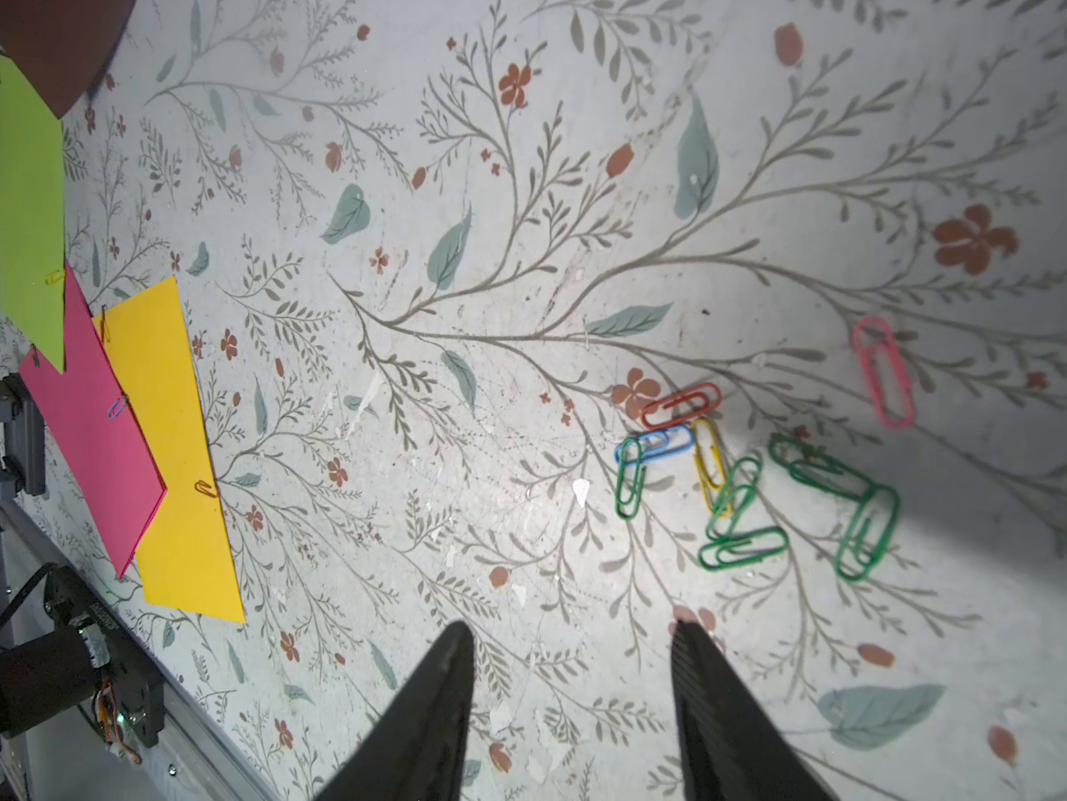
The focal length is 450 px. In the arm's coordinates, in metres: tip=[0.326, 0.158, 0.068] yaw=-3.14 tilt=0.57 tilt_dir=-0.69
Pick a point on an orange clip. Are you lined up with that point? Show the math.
Orange clip: pixel (204, 487)
Where the gripper would land: (661, 539)
Gap right in the picture ≈ -0.298 m
Gap up in the picture ≈ -0.029 m, ignoring height (the point only appears above the landing spot because of the viewpoint)
Picture right, in the arm's axes = (cos(yaw), sin(yaw)) = (cos(-3.14), sin(-3.14)) = (-1.000, -0.002)
Picture up, in the arm's axes = (-sin(yaw), cos(yaw)) = (0.002, -1.000)
Move = gap right × picture right + gap up × picture up = -0.298 × (-1.000, -0.002) + (-0.029) × (0.002, -1.000) = (0.298, 0.030) m
New position = tip + move = (0.326, 0.158) + (0.298, 0.030) = (0.624, 0.188) m
Length of the move = √(0.298² + 0.030²) = 0.300 m
Lined up (within 0.02 m)? 0.300 ≥ 0.02, so no
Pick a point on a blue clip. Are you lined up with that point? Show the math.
Blue clip: pixel (119, 408)
Where the gripper would land: (661, 539)
Gap right in the picture ≈ -0.409 m
Gap up in the picture ≈ 0.011 m
Picture right, in the arm's axes = (cos(yaw), sin(yaw)) = (cos(-3.14), sin(-3.14)) = (-1.000, -0.002)
Picture up, in the arm's axes = (-sin(yaw), cos(yaw)) = (0.002, -1.000)
Move = gap right × picture right + gap up × picture up = -0.409 × (-1.000, -0.002) + 0.011 × (0.002, -1.000) = (0.409, -0.010) m
New position = tip + move = (0.326, 0.158) + (0.409, -0.010) = (0.735, 0.148) m
Length of the move = √(0.409² + (-0.010)²) = 0.409 m
Lined up (within 0.02 m)? 0.409 ≥ 0.02, so no
